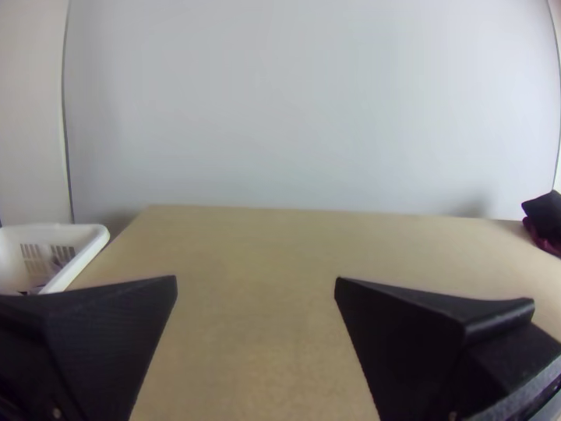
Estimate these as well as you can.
> distance camera the spot at pixel <376, 401>
a) 7.0 centimetres
b) 11.0 centimetres
c) 4.5 centimetres
a
> distance camera the spot at pixel <166, 81>
a) 27.7 centimetres
b) 56.2 centimetres
c) 114.0 centimetres
d) 13.7 centimetres
b
> distance camera the spot at pixel <175, 59>
a) 38.0 centimetres
b) 54.3 centimetres
b
